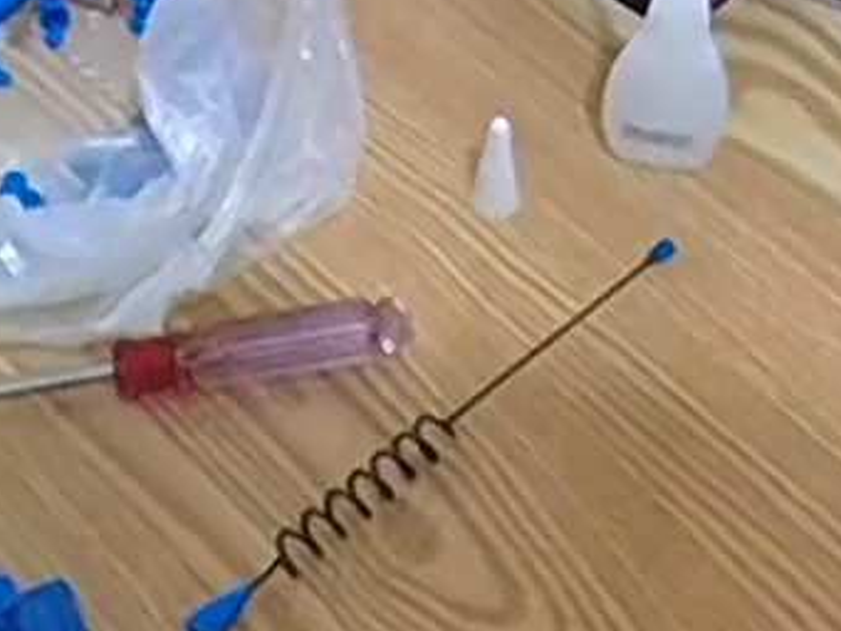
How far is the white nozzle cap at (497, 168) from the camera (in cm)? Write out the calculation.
Endpoints: (497, 115), (496, 222)
Real size: about 3.1 cm
Size in pixels = sqrt((497 - 496)^2 + (222 - 115)^2) = 107 px
Focal length: about 1740 px
Depth = focal length * real size / size in pixels = 1740 * 3.1 / 107 = 50.4 cm
